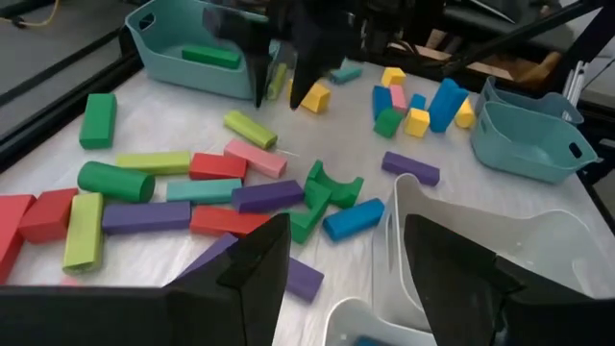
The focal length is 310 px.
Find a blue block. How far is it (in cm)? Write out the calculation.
Position in the image: (357, 217)
Opposite edges: (349, 207), (360, 231)
Size in the image = sqrt((360 - 349)**2 + (231 - 207)**2) = 26 px
Real size ~ 2.8 cm
Depth = focal length * real size / size in the image = 310 * 2.8 / 26 = 33.4 cm
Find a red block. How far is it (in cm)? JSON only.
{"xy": [43, 225], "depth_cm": 26.0}
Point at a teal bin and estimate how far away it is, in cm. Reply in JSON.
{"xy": [528, 144], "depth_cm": 52.6}
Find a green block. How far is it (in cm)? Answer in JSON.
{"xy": [97, 126], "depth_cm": 35.7}
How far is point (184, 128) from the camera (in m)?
0.407
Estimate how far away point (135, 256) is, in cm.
28.0
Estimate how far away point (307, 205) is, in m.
0.350
